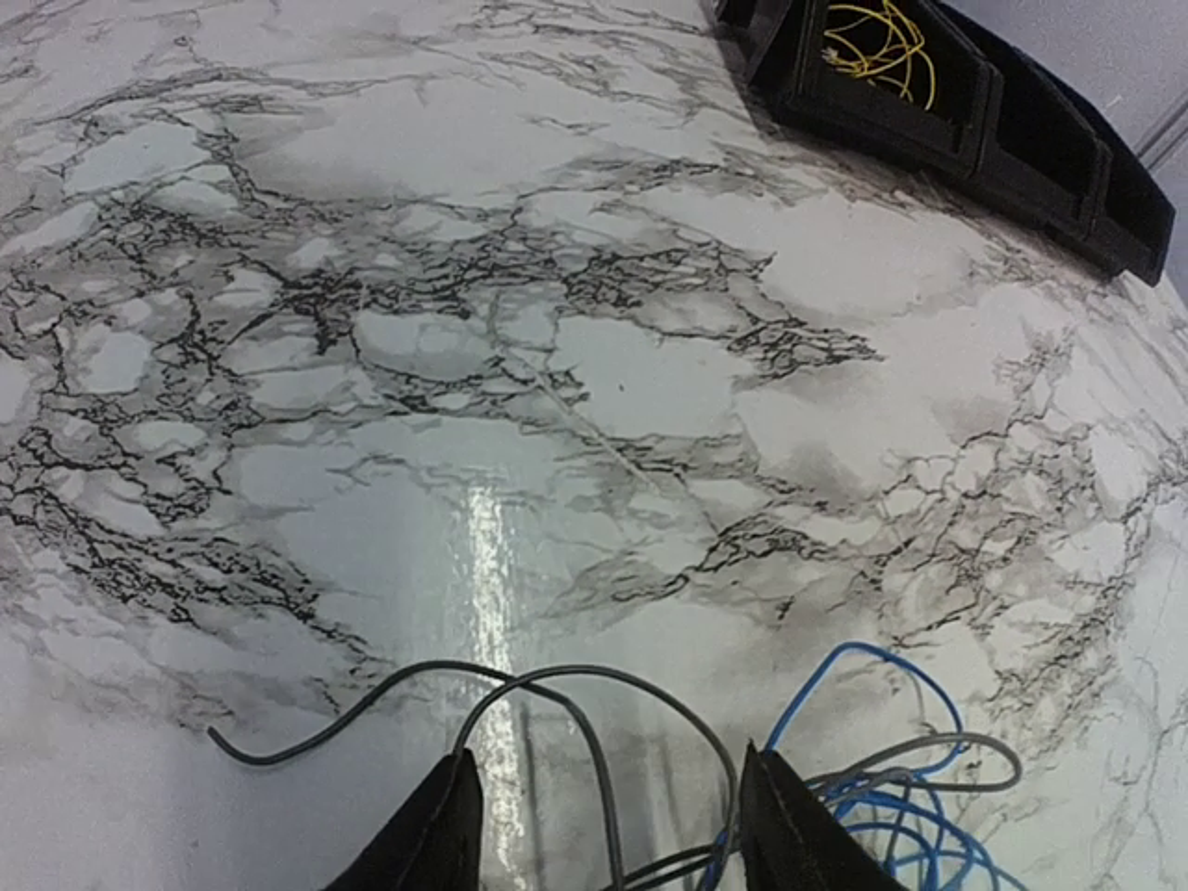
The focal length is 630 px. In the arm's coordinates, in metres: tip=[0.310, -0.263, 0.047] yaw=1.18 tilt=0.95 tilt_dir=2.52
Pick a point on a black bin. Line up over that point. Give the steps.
Black bin: pixel (813, 97)
Going straight down, the gripper lands at: (559, 777)
Gap right in the image ≈ 0.105 m
Gap up in the image ≈ 0.269 m
Image right, in the arm's axes = (cos(yaw), sin(yaw)) = (cos(1.18), sin(1.18)) = (0.381, 0.925)
Image up, in the arm's axes = (-sin(yaw), cos(yaw)) = (-0.925, 0.381)
Move = gap right * image right + gap up * image up = 0.105 * (0.381, 0.925) + 0.269 * (-0.925, 0.381) = (-0.209, 0.200) m
Target = tip + move = (0.310, -0.263) + (-0.209, 0.200) = (0.101, -0.063) m
Length of the move = sqrt((-0.209)^2 + 0.200^2) = 0.289 m
Lined up already (within 0.02 m)? 0.289 >= 0.02, so no
